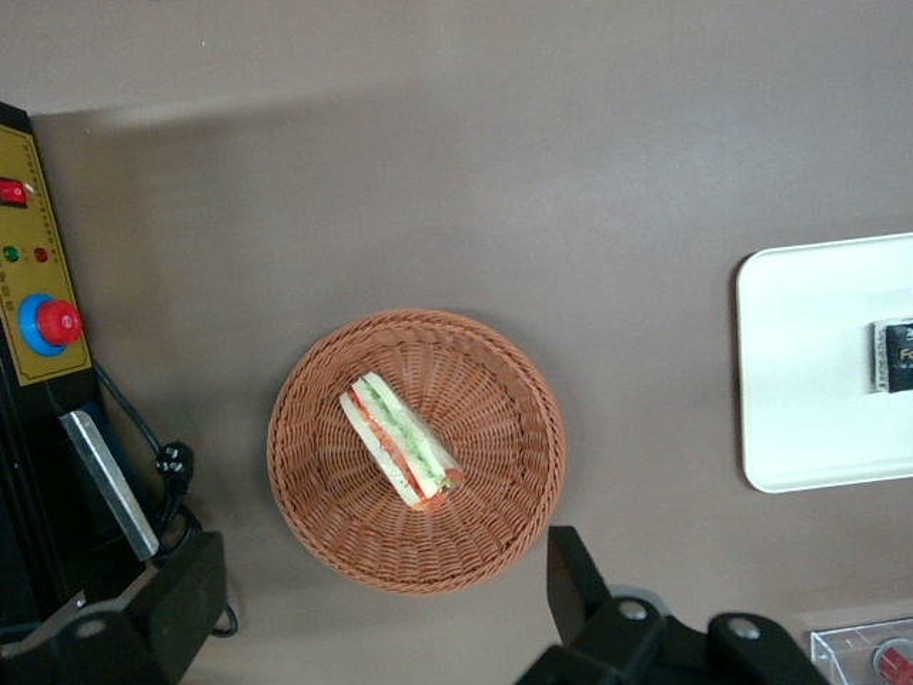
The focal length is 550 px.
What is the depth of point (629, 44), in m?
0.538
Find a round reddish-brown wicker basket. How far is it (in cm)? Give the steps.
Location: (501, 541)
Edges: (266, 452), (564, 452)
Apparent size = 564 − 266 = 298 px
Real size ≈ 29.0 cm
Depth = focal length × real size / apparent size = 550 × 29.0 / 298 = 53.5 cm
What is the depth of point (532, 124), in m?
0.548
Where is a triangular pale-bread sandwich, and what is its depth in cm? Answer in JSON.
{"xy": [400, 443], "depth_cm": 50.0}
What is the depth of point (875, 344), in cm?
58.2
